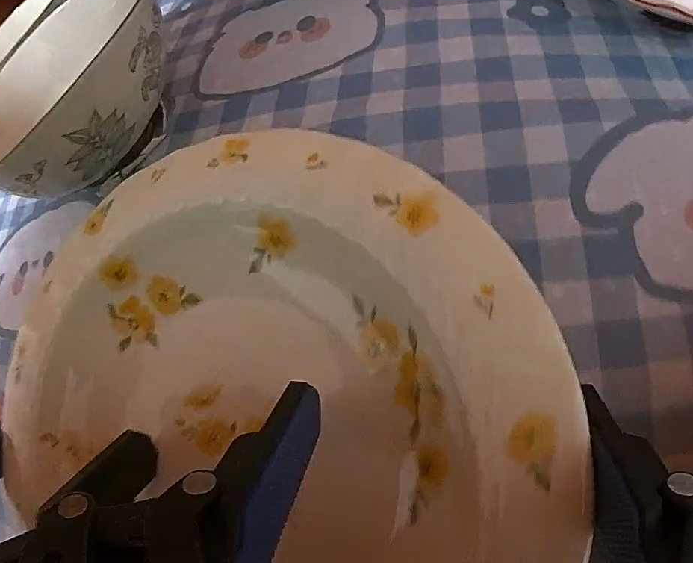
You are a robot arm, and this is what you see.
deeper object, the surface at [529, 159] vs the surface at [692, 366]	The surface at [529, 159].
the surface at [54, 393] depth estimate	13.8 centimeters.
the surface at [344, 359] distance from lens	12.5 centimeters.
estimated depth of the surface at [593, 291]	12.2 centimeters.
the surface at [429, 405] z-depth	10.5 centimeters.
